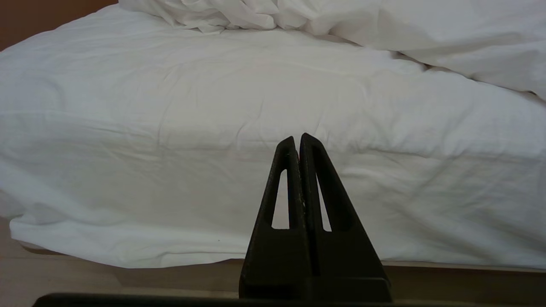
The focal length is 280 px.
Q: which one closer to camera, pixel <441, 26> or pixel <356, 30>? Use a full sentence.
A: Comparing pixel <441, 26> and pixel <356, 30>, the smaller distance from the camera belongs to pixel <441, 26>.
Q: What distance separates pixel <261, 103> from the camera? Tell me briefly.
A: By my estimate, pixel <261, 103> is 0.390 m from the camera.
Q: Please give distance of pixel <150, 128> from pixel <261, 103>. Use a full sentence.
A: Measured point to point, pixel <150, 128> and pixel <261, 103> are 0.156 m apart.
Q: Find the depth of pixel <150, 128>. Tell me briefly.
A: The range from the camera to pixel <150, 128> is 0.377 m.
Q: Please report the distance between the lens and pixel <127, 93>. Use a full sentence.
A: Seen from the camera, pixel <127, 93> lies at a depth of 0.400 m.
Q: Measure pixel <225, 182> to pixel <126, 160>, straight line. Tell me briefly.
A: Going straight from pixel <225, 182> to pixel <126, 160> covers 0.147 m.
Q: Camera-to-pixel <225, 182> range? Tell me briefly.
A: Along the camera's viewing axis, pixel <225, 182> is 0.414 m out.
